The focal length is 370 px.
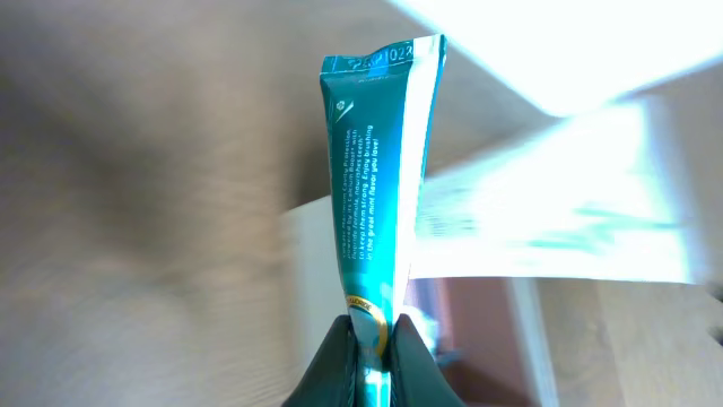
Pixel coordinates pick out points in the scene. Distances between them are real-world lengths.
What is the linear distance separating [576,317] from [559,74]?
48.8 centimetres

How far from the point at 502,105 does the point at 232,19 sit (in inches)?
21.67

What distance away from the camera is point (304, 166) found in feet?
0.968

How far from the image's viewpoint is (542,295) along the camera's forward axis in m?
0.618

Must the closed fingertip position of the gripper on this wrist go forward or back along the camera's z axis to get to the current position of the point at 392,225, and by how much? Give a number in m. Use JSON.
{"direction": "back", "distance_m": 0.021}

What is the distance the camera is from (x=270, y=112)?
11.13 inches

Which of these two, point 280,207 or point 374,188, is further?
point 280,207

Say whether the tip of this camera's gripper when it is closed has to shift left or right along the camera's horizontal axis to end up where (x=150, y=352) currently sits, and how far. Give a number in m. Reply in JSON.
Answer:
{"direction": "left", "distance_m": 0.110}

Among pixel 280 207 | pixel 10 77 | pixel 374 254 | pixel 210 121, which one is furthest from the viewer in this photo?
pixel 280 207

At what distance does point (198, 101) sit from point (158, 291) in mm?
123

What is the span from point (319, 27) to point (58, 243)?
0.278m

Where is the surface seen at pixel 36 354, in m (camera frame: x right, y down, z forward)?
(-0.142, 0.065, 0.157)

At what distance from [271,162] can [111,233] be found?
0.115 meters

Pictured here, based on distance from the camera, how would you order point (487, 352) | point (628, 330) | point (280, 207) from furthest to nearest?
1. point (628, 330)
2. point (487, 352)
3. point (280, 207)

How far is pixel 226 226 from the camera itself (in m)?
0.235

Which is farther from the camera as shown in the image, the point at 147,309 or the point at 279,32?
the point at 279,32

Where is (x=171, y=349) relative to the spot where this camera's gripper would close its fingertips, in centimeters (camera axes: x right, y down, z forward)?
(-10.3, 4.4, 10.0)

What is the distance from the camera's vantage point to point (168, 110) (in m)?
0.225

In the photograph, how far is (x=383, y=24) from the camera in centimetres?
43.9

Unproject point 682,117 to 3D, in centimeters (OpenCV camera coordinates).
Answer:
(67.6, -18.7, 77.3)

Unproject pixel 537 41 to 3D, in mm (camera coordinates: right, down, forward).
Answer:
(293, -279, 621)

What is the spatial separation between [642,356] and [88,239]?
0.972 metres

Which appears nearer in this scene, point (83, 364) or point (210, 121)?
point (83, 364)

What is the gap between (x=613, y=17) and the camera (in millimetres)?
585

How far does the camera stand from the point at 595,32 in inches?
24.17

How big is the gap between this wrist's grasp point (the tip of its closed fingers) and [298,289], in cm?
17.1

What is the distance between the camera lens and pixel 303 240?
0.852 ft
